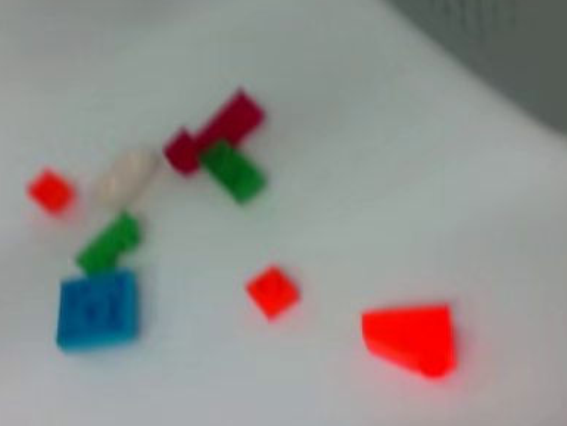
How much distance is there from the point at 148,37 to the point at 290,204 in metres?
0.149

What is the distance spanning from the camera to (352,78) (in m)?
0.430

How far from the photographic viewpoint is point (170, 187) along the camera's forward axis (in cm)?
42.0

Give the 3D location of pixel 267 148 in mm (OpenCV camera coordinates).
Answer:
(-8, -31, 419)

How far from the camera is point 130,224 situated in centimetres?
39.5

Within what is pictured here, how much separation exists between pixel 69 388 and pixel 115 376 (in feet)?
0.067

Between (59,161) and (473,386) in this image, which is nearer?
(473,386)

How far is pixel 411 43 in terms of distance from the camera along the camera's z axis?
0.434 metres

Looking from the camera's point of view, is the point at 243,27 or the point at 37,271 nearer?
the point at 37,271

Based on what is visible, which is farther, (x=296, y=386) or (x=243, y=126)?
(x=243, y=126)

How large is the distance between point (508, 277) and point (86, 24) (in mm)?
284

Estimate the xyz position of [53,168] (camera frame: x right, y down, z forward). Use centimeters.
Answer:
(-11.6, -2.2, 44.6)

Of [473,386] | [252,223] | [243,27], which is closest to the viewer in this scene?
[473,386]

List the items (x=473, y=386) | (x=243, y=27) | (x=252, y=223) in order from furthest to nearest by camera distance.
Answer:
(x=243, y=27) > (x=252, y=223) > (x=473, y=386)

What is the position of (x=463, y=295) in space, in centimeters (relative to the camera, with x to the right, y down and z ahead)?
(6.9, 3.2, 35.4)

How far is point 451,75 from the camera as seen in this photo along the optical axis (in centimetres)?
41.6

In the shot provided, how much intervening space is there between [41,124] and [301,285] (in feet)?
0.598

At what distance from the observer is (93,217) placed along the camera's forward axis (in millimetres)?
420

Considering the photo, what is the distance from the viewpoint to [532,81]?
36.1cm

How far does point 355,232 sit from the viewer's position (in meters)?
0.381

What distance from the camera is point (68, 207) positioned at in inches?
16.87

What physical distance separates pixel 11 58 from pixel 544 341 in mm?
332

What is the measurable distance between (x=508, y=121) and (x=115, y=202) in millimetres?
182
